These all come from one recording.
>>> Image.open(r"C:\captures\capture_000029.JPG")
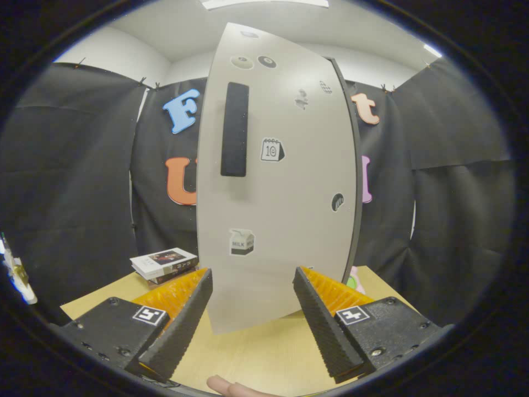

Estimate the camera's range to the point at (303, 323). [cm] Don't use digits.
Thirty-seven centimetres.
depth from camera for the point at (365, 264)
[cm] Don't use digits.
One hundred two centimetres.
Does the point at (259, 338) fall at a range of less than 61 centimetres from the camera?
Yes.
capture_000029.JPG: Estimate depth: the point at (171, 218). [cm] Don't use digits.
Ninety-six centimetres.
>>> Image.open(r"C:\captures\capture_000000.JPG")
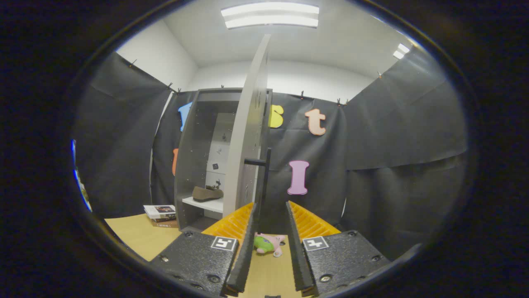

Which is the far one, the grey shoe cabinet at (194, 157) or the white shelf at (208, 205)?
The grey shoe cabinet.
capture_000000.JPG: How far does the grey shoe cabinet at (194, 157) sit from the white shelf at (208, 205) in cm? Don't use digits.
Thirty centimetres.
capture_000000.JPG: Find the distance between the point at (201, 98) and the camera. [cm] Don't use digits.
Fifty-eight centimetres.
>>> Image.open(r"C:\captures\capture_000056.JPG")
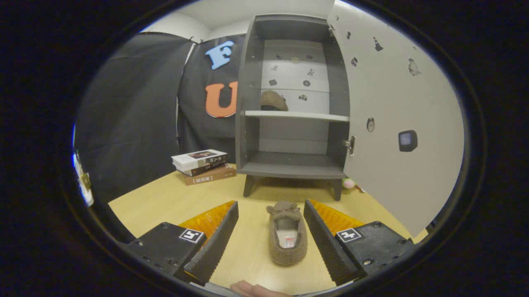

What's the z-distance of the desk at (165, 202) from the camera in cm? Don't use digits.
Thirty-three centimetres.
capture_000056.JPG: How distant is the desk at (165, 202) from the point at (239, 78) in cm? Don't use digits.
Fifty-three centimetres.
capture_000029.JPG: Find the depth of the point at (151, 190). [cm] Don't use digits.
Ninety-six centimetres.
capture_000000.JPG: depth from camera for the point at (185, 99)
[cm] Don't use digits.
One hundred eleven centimetres.
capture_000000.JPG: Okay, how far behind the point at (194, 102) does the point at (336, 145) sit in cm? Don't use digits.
Fifty centimetres.
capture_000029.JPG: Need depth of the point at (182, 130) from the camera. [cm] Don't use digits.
Ninety-nine centimetres.
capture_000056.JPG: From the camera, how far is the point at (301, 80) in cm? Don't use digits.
Fifty-eight centimetres.
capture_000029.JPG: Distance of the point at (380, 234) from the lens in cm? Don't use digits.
Ninety-nine centimetres.
